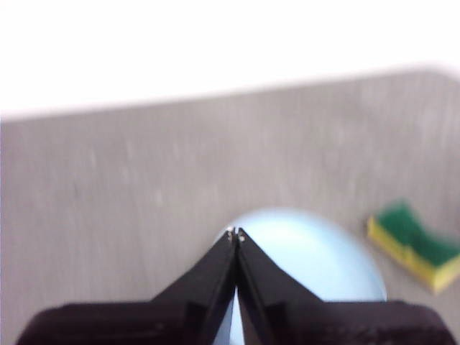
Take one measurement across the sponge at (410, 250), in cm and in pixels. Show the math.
Physical span ≈ 5.5 cm
Edges: (399, 264), (428, 230)
Span in pixels = √((428 - 399)² + (264 - 230)²) = 45 px
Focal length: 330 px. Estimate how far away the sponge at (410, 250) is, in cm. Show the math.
Depth = focal length × physical span / span in pixels = 330 × 5.5 / 45 = 40.3 cm
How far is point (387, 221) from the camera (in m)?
0.436
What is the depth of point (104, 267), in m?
0.387
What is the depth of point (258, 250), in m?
0.109
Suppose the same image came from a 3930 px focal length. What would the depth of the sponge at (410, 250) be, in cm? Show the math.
Depth = focal length × physical span / span in pixels = 3930 × 5.5 / 45 = 480.3 cm
